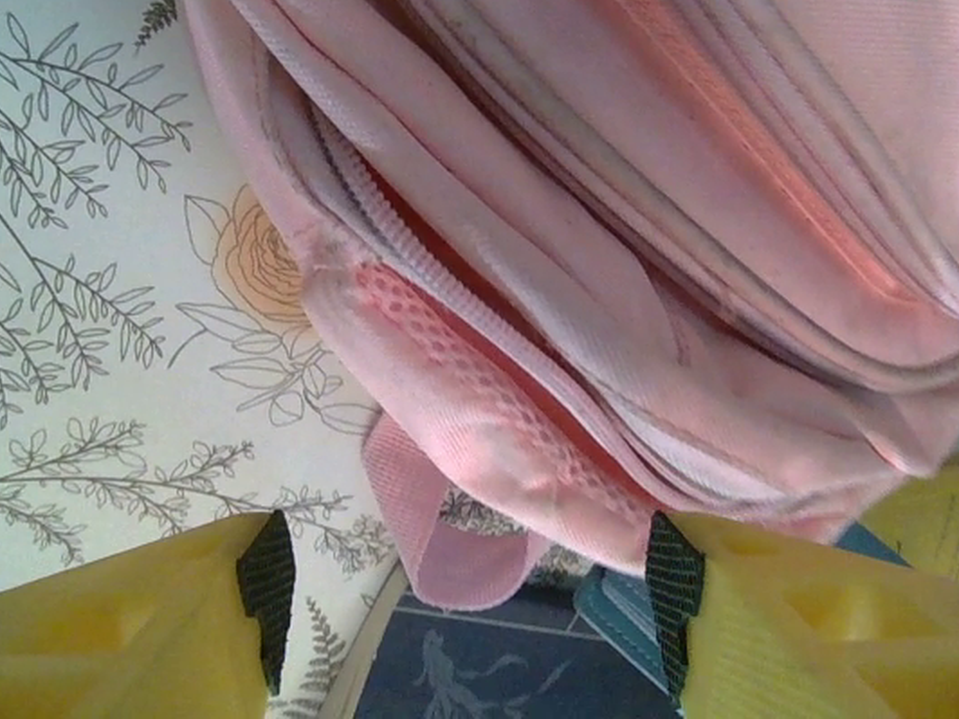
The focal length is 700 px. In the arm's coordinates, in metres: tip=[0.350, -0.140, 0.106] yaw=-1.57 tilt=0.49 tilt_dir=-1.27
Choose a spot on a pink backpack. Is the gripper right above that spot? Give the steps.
Pink backpack: pixel (639, 155)
Spot straight below the gripper: (303, 328)
Error right in the image ~ 0.058 m
Error up in the image ~ 0.043 m
Image right, in the arm's axes = (cos(yaw), sin(yaw)) = (cos(-1.57), sin(-1.57)) = (0.001, -1.000)
Image up, in the arm's axes = (-sin(yaw), cos(yaw)) = (1.000, 0.001)
Move = error right * image right + error up * image up = 0.058 * (0.001, -1.000) + 0.043 * (1.000, 0.001) = (0.043, -0.058) m
Goal = tip + move = (0.350, -0.140) + (0.043, -0.058) = (0.393, -0.198) m
Length of the move = sqrt(0.043**2 + (-0.058)**2) = 0.072 m
Lined up (within 0.02 m)? 0.072 >= 0.02, so no
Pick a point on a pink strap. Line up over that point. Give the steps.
Pink strap: pixel (458, 570)
Spot straight below the gripper: (303, 328)
Error right in the image ~ 0.032 m
Error up in the image ~ -0.071 m
Image right, in the arm's axes = (cos(yaw), sin(yaw)) = (cos(-1.57), sin(-1.57)) = (0.001, -1.000)
Image up, in the arm's axes = (-sin(yaw), cos(yaw)) = (1.000, 0.001)
Move = error right * image right + error up * image up = 0.032 * (0.001, -1.000) + (-0.071) * (1.000, 0.001) = (-0.071, -0.032) m
Goal = tip + move = (0.350, -0.140) + (-0.071, -0.032) = (0.279, -0.172) m
Length of the move = sqrt((-0.071)**2 + (-0.032)**2) = 0.078 m
Already lined up (within 0.02 m)? 0.078 >= 0.02, so no
